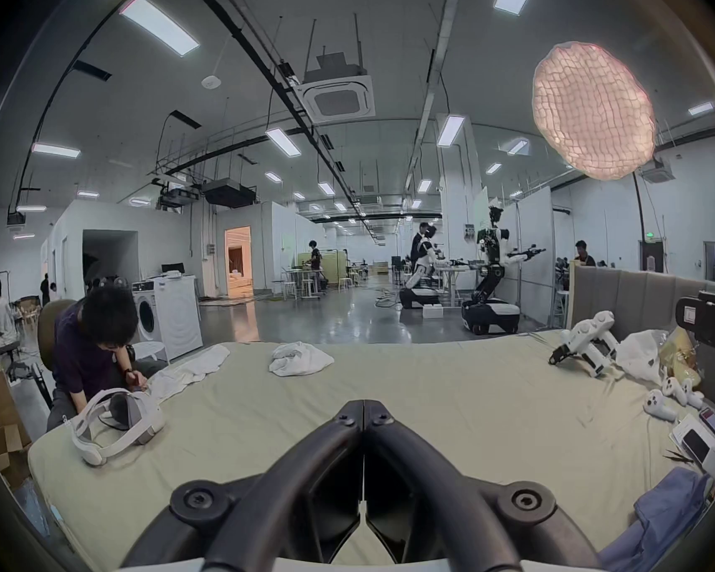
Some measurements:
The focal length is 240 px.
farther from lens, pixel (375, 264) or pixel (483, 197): pixel (375, 264)
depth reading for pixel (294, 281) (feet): 21
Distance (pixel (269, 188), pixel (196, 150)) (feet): 9
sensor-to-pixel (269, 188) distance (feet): 24
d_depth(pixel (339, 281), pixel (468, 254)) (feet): 5
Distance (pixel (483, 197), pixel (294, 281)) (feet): 16
